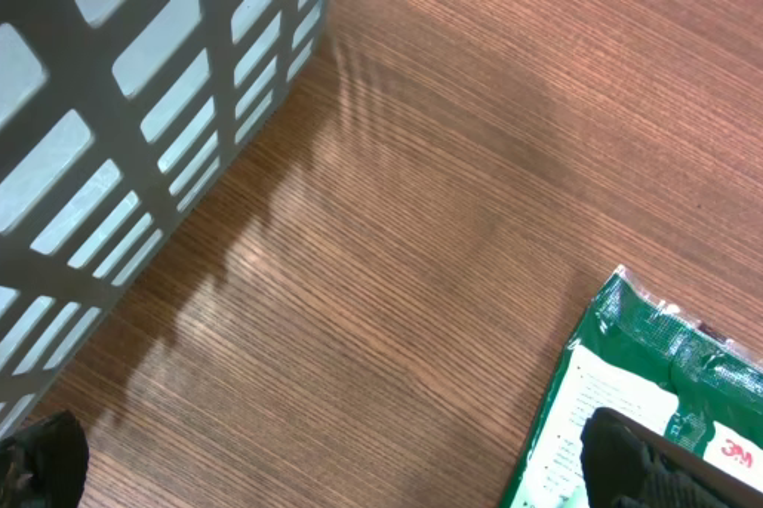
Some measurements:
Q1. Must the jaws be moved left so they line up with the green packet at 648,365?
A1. No.

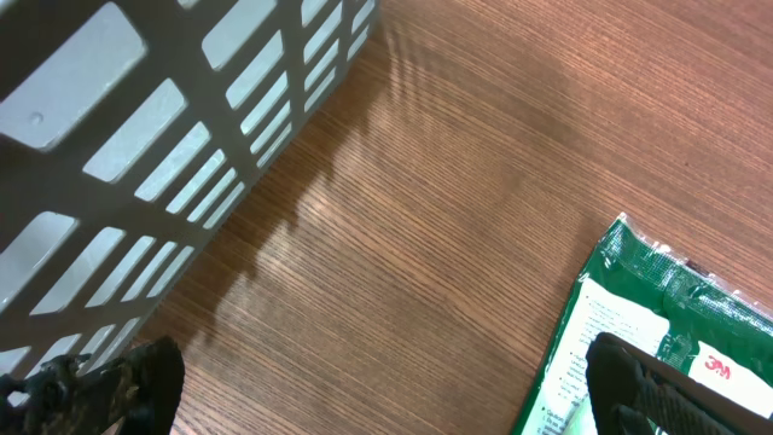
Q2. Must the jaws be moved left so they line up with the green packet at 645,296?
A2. No.

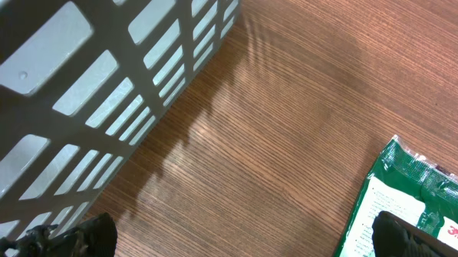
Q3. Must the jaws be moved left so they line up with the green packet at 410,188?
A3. No.

